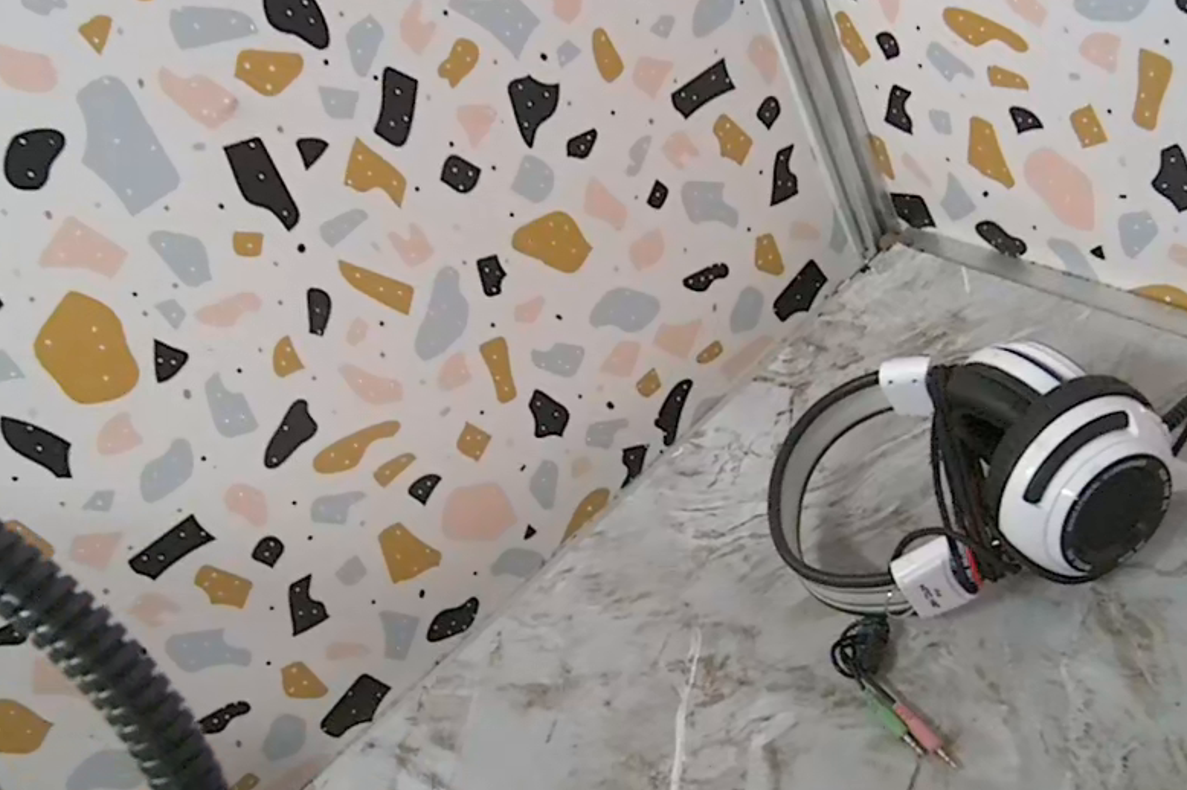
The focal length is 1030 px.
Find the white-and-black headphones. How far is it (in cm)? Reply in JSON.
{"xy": [1058, 462], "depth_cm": 51.3}
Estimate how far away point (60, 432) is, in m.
0.656
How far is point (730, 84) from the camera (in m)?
0.795
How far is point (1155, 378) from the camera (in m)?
0.639
